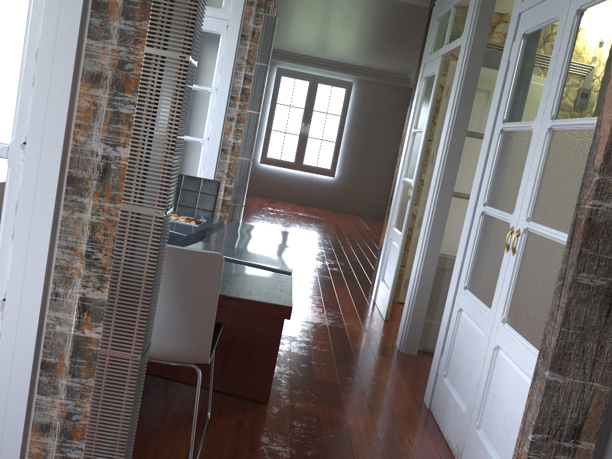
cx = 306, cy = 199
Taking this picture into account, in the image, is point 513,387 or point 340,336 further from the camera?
point 340,336

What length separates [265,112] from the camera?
10923mm

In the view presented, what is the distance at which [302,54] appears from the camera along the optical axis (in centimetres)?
1065

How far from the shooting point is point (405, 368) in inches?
137

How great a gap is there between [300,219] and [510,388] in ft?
22.7

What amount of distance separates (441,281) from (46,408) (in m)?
2.91

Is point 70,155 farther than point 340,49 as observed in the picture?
No

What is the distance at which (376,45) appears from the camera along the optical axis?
8.31 metres

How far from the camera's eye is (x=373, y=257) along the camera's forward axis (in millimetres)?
6963

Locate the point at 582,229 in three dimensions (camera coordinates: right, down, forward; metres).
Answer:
(0.70, 0.08, 1.34)

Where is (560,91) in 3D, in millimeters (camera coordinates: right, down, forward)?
(1050, -448, 2180)

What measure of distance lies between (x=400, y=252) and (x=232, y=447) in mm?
2405

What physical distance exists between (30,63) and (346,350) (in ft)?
9.17

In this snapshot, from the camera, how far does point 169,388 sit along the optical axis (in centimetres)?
265

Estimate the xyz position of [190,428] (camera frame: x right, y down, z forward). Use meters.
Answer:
(-0.51, 1.01, 2.34)

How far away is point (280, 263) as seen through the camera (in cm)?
287

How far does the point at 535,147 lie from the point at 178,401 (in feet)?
6.60

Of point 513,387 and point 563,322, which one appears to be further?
point 513,387

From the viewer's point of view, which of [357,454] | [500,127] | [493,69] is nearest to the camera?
[357,454]

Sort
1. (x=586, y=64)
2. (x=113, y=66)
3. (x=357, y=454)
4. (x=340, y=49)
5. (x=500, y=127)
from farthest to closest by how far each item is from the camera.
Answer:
(x=340, y=49)
(x=500, y=127)
(x=357, y=454)
(x=586, y=64)
(x=113, y=66)

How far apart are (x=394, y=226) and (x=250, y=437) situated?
2699 mm

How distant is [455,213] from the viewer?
3747 mm

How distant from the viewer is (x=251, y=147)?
4.46m
